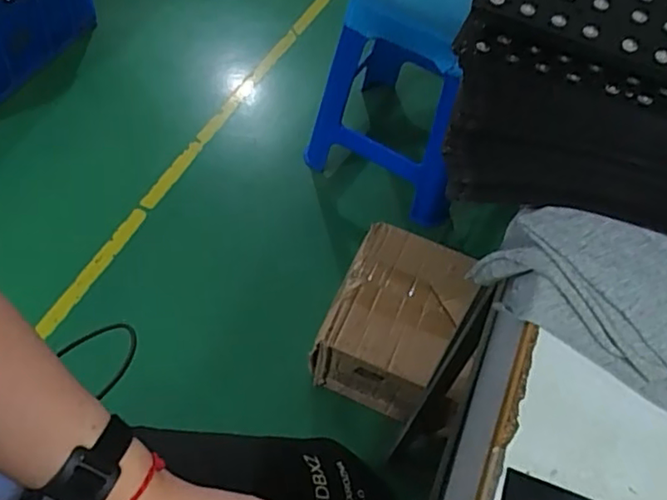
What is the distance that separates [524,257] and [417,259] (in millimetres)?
802

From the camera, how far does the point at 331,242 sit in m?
1.452

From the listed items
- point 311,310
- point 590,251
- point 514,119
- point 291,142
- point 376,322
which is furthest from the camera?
point 291,142

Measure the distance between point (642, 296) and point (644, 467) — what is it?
0.090 m

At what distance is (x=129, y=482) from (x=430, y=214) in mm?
1112

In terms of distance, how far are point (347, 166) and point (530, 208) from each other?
1111 mm

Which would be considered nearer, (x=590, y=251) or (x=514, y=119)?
(x=590, y=251)

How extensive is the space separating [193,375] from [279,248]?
1.180 ft

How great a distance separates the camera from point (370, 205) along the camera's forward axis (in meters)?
1.453

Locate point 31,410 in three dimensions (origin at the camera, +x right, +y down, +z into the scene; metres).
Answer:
(-0.193, 0.103, 0.381)

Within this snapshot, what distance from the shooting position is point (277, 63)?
70.12 inches

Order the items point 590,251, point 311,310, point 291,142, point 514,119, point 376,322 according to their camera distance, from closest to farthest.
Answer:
1. point 590,251
2. point 514,119
3. point 376,322
4. point 311,310
5. point 291,142

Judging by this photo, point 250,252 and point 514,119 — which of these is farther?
point 250,252

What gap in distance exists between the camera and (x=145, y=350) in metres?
1.352

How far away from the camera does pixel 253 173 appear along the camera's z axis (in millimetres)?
1529

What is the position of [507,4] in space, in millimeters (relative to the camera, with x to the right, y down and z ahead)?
(106, -151, 375)

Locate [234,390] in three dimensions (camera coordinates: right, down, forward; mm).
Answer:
(-218, 310, 1324)

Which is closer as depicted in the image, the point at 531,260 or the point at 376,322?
the point at 531,260

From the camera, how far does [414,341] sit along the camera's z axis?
1064mm

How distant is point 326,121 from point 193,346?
23.93 inches

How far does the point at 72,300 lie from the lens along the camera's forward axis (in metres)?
1.243

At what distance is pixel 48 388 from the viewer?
1.274 feet

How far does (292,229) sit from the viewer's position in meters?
1.482
